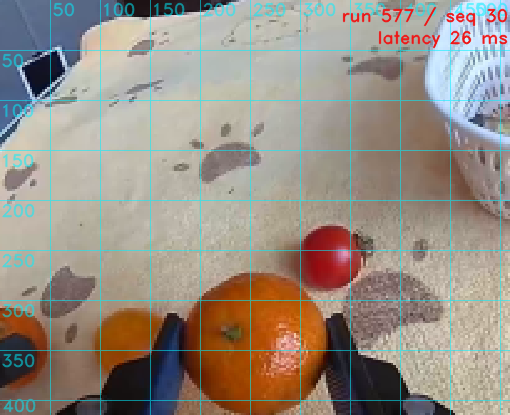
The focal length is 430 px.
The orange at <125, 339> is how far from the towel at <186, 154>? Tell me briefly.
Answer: Just about 0.176m.
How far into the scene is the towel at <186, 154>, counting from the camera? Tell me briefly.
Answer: 0.318m.
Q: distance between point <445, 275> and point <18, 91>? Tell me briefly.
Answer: 2.478m or so.
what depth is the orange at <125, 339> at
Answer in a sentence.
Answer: Its depth is about 0.171m.
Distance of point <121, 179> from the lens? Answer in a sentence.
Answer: Point <121, 179> sits about 0.320m away.
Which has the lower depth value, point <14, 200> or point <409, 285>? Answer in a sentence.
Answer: That's point <409, 285>.
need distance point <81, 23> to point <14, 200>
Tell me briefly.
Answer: Around 3.613m.
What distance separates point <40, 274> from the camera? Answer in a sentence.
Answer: The camera is 0.269m from point <40, 274>.
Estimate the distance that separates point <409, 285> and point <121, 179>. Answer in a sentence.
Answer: They're about 0.226m apart.
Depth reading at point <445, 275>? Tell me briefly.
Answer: Roughly 0.184m from the viewpoint.
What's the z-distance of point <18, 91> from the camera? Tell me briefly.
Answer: Somewhere near 2.100m.
